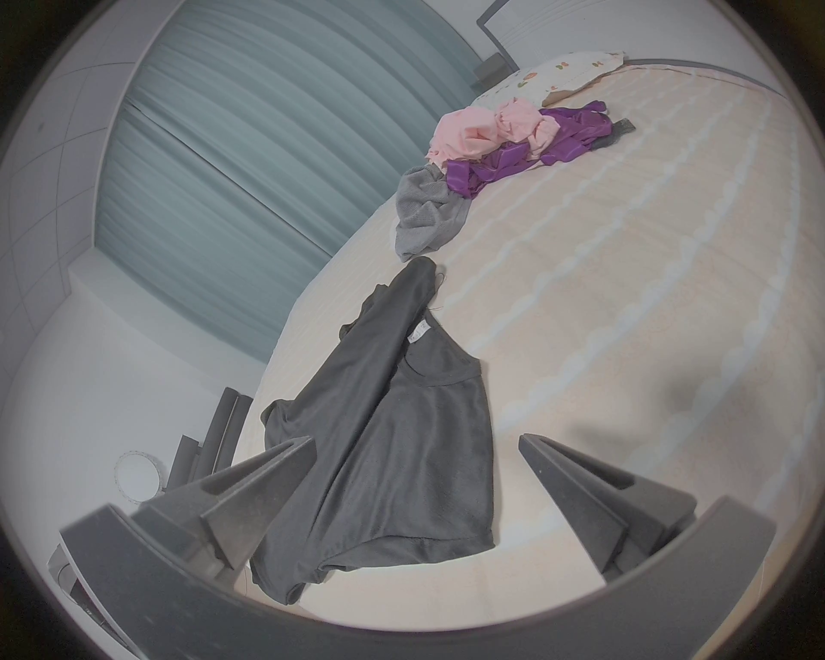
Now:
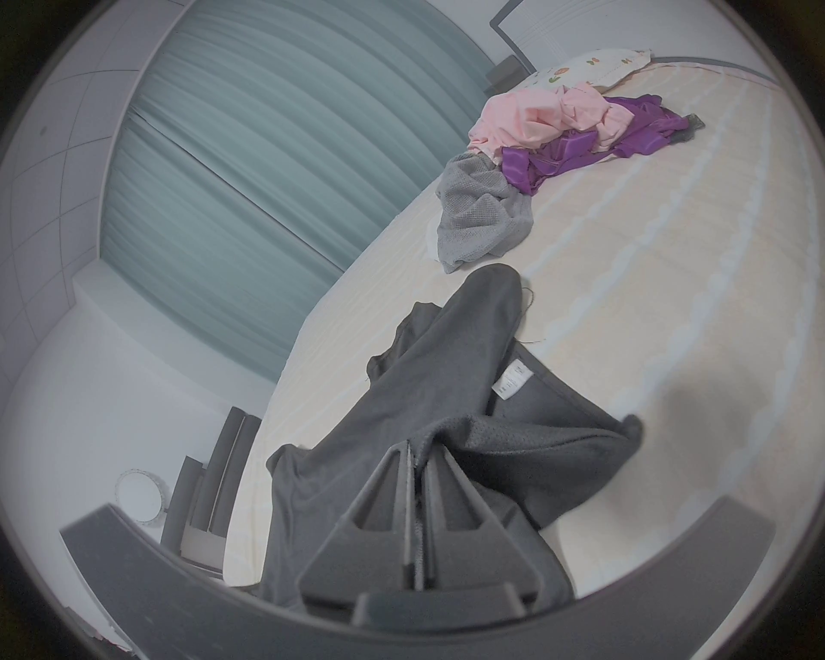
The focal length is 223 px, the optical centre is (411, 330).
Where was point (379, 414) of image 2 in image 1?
[343, 362]
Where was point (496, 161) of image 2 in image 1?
[444, 171]
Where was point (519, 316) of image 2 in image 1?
[431, 292]
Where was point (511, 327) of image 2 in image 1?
[423, 299]
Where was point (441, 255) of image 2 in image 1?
[396, 248]
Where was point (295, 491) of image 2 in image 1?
[283, 433]
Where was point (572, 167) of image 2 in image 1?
[507, 174]
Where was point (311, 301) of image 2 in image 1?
[301, 284]
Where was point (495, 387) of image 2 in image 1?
[409, 337]
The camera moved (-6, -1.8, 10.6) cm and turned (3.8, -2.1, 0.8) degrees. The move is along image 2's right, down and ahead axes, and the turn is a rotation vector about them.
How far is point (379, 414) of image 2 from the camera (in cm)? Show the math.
Same point in image 1: (343, 362)
Lens distortion: small
Without the rotation = (343, 362) rotated by (-3.8, 2.1, -0.8) degrees = (352, 378)
Parallax in y = 378 - 414 = -36 px
Pixels from centre = 378 - 330 = 48 px
Depth = (focal length * move down - pixels from centre * move ahead) / parallax = (223 * (-1.8) - 48 * 10.6) / (-36) = (-401.4 - 508.8) / (-36) = -910.2 / (-36) = 25.3 cm
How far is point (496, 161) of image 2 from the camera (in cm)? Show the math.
Same point in image 1: (444, 171)
Lens distortion: too large to triangulate
Depth ≈ 28.1 cm
